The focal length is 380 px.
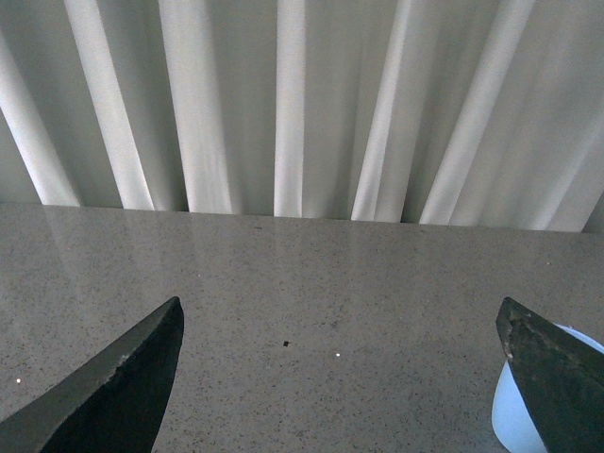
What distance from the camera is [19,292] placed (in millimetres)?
473

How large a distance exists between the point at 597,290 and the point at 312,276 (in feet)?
1.292

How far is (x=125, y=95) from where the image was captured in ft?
1.757

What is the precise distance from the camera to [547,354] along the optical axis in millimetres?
81

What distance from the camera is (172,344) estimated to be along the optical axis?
9.1cm

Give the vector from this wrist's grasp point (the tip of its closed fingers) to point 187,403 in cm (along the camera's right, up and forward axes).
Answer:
(-11.7, -14.0, 25.1)

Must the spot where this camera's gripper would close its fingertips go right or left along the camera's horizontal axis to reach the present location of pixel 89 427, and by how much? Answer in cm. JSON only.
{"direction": "left", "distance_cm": 4.4}

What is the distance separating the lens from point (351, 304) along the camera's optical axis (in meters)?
0.473

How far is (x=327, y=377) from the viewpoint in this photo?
0.383m

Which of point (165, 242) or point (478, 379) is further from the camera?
point (165, 242)

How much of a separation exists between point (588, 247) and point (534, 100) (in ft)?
0.847

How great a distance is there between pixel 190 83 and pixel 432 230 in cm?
44.1

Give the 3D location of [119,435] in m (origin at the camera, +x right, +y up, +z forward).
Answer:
(-0.035, -0.039, 0.071)

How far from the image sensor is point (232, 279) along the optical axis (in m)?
0.507

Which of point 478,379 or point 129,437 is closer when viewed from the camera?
point 129,437

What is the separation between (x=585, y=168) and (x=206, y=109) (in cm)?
57.5

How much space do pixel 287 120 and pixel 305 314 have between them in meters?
0.276

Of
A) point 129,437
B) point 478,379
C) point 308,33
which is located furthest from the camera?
point 308,33

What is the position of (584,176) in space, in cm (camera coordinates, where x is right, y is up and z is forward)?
(43.5, 8.7, 57.3)

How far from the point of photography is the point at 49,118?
0.592 metres

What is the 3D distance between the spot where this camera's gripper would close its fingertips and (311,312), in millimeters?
366

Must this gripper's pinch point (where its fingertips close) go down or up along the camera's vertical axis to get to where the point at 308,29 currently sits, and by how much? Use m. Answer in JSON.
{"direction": "up", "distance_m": 0.279}

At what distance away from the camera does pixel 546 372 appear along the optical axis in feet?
0.267

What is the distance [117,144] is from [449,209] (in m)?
0.547

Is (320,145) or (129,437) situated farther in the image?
(320,145)

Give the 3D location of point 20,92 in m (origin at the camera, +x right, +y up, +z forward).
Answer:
(-0.415, 0.205, 0.550)

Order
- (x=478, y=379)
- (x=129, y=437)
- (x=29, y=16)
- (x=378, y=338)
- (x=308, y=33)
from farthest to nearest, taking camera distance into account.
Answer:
(x=29, y=16) > (x=308, y=33) > (x=378, y=338) > (x=478, y=379) > (x=129, y=437)
